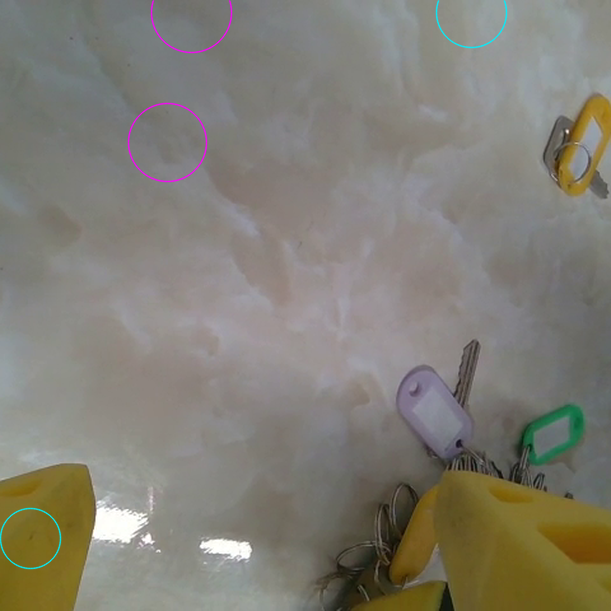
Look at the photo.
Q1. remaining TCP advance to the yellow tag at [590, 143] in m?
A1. ~0.166 metres

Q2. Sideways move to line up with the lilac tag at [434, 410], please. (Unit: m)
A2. right 0.072 metres

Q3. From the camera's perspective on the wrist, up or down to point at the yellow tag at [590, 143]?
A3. up

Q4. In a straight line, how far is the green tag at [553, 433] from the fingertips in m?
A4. ~0.219 metres

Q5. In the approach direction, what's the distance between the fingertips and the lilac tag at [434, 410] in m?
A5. ~0.103 metres

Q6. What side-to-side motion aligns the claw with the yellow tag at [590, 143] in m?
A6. right 0.147 metres

